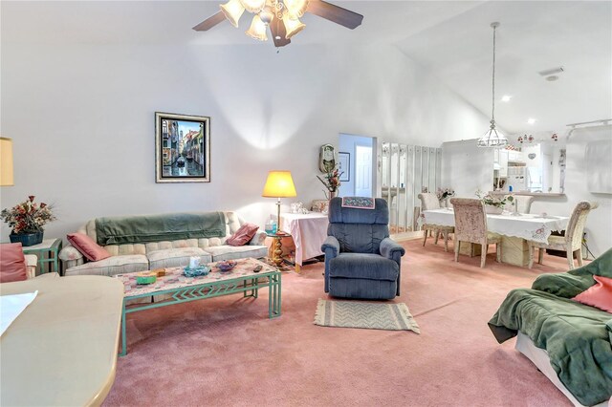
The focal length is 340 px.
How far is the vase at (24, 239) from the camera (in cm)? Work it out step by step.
Edge pixels: (10, 240), (43, 238)
Actual size ≈ 29.9 cm
Size in the image = √((43 − 10)² + (240 − 238)²) = 33 px
Distance from the camera = focal length × actual size / size in the image = 340 × 29.9 / 33 = 308.1 cm
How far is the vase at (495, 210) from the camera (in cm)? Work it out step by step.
Edge pixels: (484, 208), (503, 210)
Actual size ≈ 27.4 cm
Size in the image = √((503 − 484)² + (210 − 208)²) = 19 px
Distance from the camera = focal length × actual size / size in the image = 340 × 27.4 / 19 = 490.3 cm
